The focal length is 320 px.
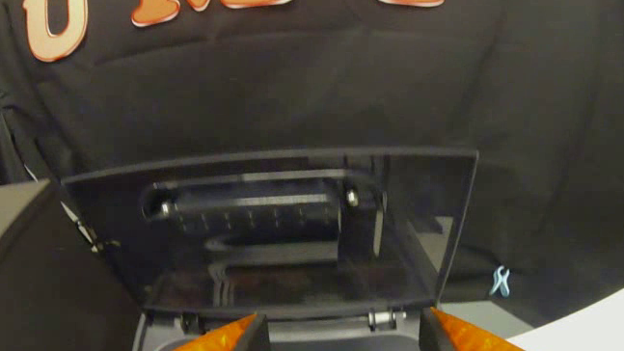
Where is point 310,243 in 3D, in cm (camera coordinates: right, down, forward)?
(-0.3, 7.4, 29.3)

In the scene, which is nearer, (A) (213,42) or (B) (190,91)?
(A) (213,42)

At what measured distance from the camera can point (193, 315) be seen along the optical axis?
0.366 meters

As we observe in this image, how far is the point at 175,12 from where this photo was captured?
0.564m

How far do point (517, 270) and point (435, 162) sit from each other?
107.1 centimetres

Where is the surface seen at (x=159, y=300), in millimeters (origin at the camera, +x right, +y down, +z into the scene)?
(-206, 182, 351)

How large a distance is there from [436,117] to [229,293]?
2.056 feet

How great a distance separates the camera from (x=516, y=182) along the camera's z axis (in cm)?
78.0

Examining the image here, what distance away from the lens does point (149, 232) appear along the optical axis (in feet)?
0.942

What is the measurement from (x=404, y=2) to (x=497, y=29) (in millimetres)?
226

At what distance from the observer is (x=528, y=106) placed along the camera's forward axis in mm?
653

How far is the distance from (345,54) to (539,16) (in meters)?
0.493

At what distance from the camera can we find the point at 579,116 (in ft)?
2.034

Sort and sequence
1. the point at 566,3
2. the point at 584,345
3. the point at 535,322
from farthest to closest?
the point at 535,322, the point at 566,3, the point at 584,345

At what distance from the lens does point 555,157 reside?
2.330 ft

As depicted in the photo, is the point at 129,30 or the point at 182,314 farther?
the point at 129,30

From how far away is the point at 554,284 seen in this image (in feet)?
2.817
